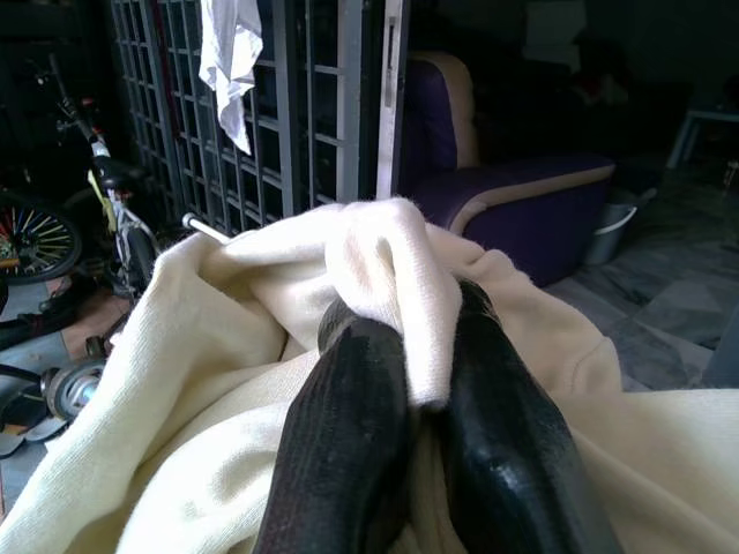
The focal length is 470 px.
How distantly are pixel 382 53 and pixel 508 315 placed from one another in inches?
38.44

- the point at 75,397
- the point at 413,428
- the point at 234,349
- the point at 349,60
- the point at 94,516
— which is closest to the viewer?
the point at 413,428

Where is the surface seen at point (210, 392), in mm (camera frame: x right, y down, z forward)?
(-34, 27, 99)

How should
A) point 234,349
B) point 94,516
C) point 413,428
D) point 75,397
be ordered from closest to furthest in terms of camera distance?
point 413,428 < point 94,516 < point 234,349 < point 75,397

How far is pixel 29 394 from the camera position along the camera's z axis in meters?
1.182

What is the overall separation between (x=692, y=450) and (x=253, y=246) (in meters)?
0.094

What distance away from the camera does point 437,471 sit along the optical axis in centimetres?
6.4

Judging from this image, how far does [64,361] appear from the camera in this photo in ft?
4.413

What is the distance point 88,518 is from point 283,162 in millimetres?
1046

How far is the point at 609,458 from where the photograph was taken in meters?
0.074

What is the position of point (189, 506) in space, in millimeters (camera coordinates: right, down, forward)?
(-30, 40, 77)

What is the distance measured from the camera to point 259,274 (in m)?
0.113

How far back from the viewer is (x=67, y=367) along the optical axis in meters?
1.105

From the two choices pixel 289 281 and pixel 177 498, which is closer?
pixel 177 498

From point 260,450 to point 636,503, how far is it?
5.9cm

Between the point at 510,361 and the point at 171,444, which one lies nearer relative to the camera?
the point at 510,361

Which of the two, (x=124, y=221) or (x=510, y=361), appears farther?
(x=124, y=221)

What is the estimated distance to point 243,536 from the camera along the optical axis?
0.070 meters

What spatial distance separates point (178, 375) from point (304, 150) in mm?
1024

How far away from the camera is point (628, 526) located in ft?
0.232

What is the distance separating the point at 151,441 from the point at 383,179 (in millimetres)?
1020

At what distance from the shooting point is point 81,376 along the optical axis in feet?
3.681

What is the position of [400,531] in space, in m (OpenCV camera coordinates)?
(0.004, 0.035, 0.062)
